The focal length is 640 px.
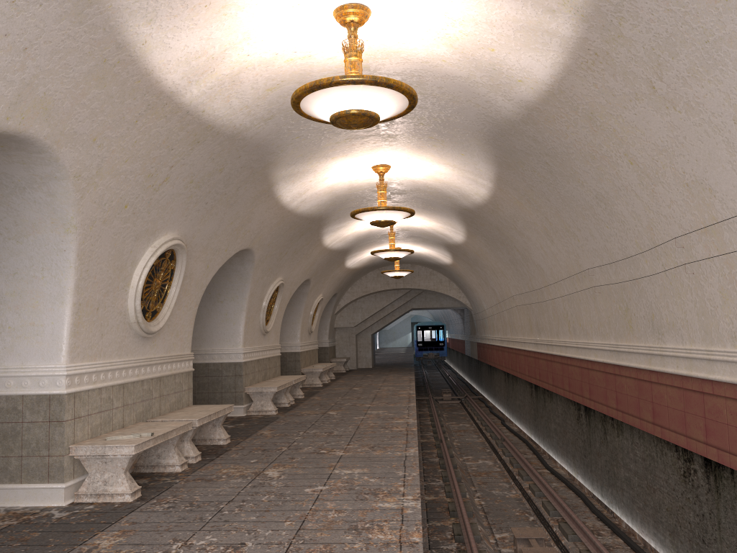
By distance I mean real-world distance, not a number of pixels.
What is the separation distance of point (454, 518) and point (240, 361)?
503cm

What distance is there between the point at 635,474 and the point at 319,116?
5.63 metres

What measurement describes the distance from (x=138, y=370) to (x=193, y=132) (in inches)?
111

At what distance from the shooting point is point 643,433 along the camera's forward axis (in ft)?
23.7

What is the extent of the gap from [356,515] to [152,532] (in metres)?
1.54

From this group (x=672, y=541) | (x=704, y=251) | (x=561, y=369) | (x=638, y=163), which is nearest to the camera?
(x=704, y=251)

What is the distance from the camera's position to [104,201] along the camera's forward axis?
5.69 metres

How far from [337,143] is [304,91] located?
3742 millimetres

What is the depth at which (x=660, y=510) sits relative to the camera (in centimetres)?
681

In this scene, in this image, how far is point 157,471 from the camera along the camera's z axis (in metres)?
6.90

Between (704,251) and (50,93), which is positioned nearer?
(50,93)

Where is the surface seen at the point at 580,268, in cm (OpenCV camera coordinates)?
(284, -10, 856)

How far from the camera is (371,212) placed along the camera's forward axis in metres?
9.51

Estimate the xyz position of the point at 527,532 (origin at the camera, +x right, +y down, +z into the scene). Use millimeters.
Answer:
(1770, 2840, 7085)

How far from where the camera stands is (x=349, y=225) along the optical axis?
46.6ft

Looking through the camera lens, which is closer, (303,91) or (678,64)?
(678,64)

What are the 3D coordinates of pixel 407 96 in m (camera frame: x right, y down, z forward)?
(0.30, -1.38, 4.90)

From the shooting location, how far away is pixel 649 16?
12.8 ft

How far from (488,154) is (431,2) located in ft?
11.2

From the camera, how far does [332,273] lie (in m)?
18.8

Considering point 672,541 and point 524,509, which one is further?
point 524,509

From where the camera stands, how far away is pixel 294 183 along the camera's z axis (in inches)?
371

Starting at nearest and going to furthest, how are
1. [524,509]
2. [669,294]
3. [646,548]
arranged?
[669,294] → [646,548] → [524,509]
